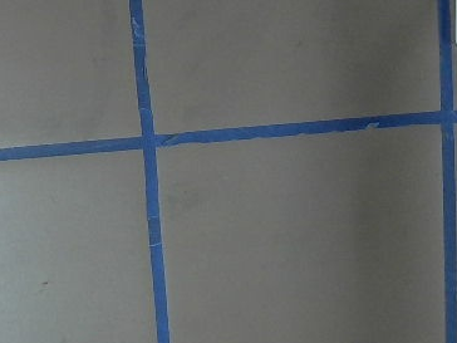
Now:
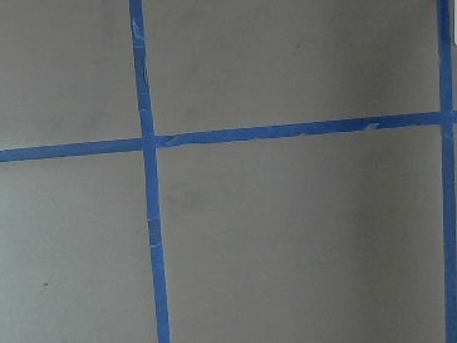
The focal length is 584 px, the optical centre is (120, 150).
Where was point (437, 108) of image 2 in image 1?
[438, 108]
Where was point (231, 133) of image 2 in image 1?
[231, 132]
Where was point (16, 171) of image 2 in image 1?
[16, 170]
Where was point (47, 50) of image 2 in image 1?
[46, 49]
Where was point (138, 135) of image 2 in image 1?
[138, 133]
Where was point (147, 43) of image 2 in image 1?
[147, 41]
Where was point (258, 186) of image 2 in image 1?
[258, 185]
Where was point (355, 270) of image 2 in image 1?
[356, 270]
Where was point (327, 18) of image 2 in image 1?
[327, 17]
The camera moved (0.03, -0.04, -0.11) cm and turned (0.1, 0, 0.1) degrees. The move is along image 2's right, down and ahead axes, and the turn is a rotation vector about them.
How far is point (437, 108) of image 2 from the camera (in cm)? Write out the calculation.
Same point in image 1: (438, 108)
Lens distortion: small
With the camera's turn undone = (438, 108) rotated by (-0.1, 0, -0.1) degrees = (438, 108)
Parallax in x = 438 - 437 = 1 px, too small to triangulate
Estimated depth ~ 46.6 cm
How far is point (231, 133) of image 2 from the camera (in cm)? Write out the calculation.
Same point in image 1: (231, 132)
Lens distortion: small
With the camera's turn undone = (231, 132) rotated by (-0.1, 0, -0.1) degrees = (231, 133)
Parallax in x = 231 - 231 = 0 px, too small to triangulate
Estimated depth ~ 47.1 cm
